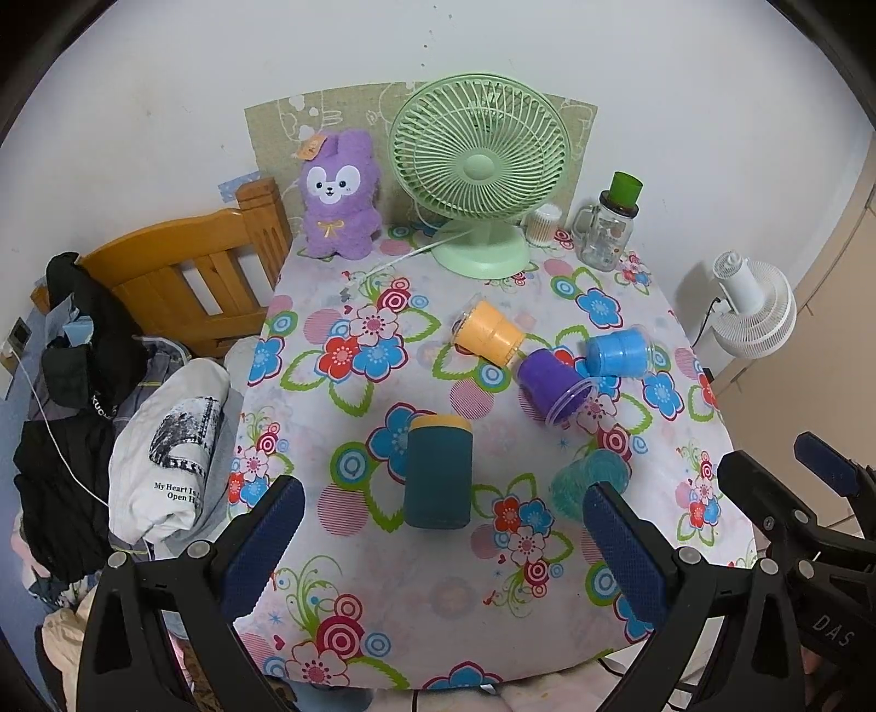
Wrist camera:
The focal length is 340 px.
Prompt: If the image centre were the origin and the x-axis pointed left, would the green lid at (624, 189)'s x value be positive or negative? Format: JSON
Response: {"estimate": "negative"}

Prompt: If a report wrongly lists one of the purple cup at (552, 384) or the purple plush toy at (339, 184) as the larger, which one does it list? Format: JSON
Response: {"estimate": "the purple cup"}

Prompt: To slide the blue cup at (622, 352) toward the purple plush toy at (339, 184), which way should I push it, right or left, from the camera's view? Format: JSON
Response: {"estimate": "left"}

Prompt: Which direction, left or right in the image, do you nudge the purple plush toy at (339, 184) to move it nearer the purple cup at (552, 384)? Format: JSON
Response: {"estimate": "right"}

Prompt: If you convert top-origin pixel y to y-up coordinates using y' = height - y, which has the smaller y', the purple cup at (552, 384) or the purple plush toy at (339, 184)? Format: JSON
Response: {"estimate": "the purple cup"}

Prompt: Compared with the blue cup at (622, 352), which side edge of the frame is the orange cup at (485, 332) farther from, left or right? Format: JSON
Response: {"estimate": "right"}

